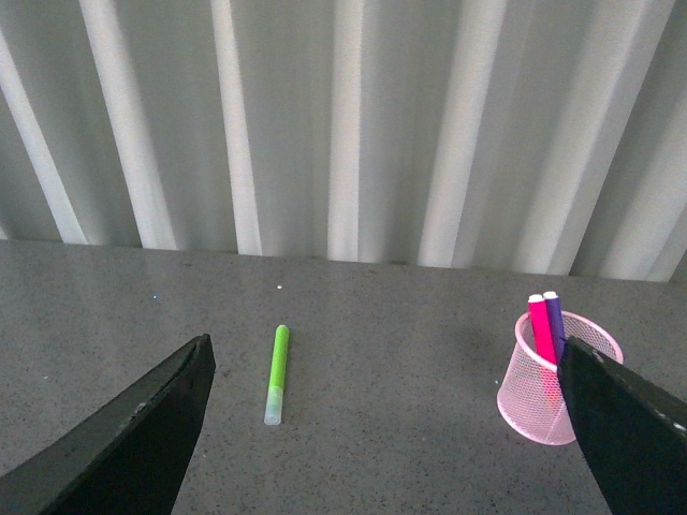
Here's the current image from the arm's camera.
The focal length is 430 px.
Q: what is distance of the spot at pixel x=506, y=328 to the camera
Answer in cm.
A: approximately 55 cm
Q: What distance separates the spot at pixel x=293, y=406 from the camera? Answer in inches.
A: approximately 17 in
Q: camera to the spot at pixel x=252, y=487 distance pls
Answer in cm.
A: approximately 36 cm
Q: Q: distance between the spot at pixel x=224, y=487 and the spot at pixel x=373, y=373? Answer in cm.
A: approximately 19 cm
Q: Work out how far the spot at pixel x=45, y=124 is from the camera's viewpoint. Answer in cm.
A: approximately 58 cm
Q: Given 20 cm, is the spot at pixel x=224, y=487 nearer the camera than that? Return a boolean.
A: false
